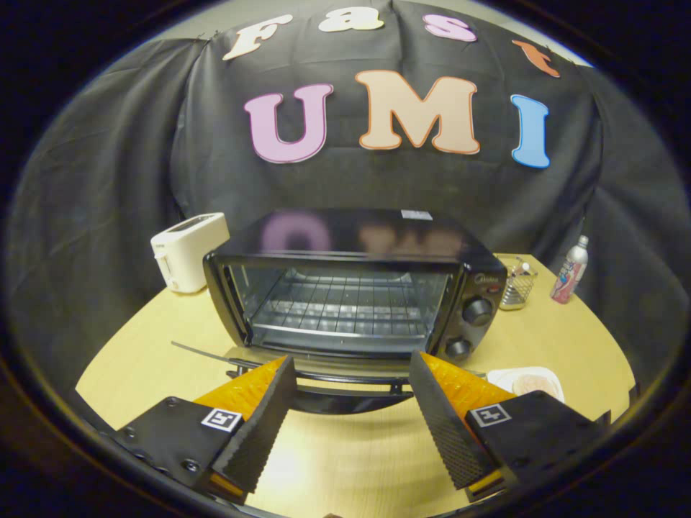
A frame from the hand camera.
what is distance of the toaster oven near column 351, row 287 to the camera 42.1 centimeters
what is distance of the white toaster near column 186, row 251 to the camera 43.8 centimeters
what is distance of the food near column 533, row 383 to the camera 21.3 centimeters
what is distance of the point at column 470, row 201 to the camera 61.9 centimeters
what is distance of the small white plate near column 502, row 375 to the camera 25.1 centimeters
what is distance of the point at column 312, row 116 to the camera 56.0 centimeters
